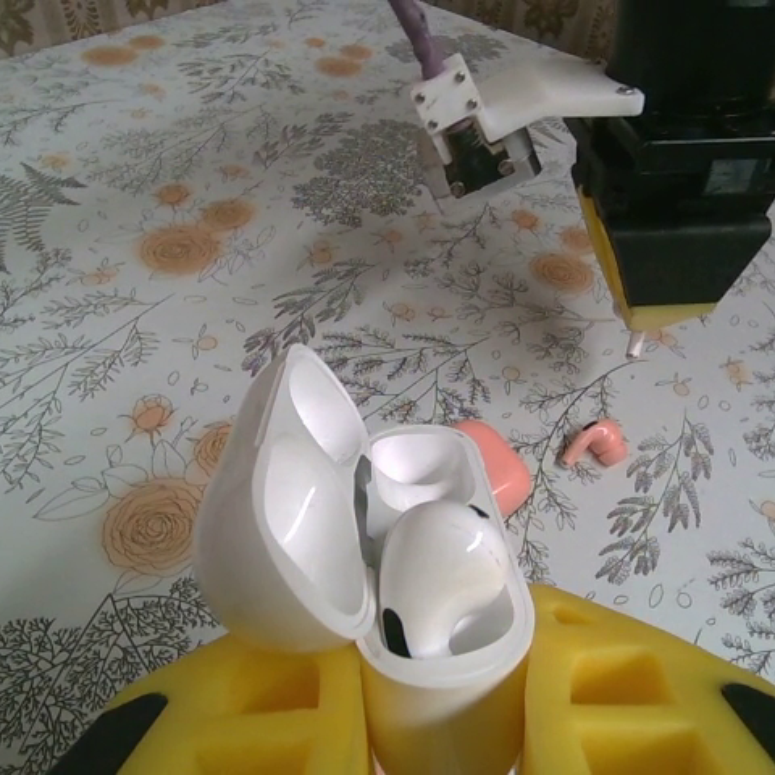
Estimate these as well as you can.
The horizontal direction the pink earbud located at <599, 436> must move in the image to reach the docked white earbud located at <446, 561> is left.
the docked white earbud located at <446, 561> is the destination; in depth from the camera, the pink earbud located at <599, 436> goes closer
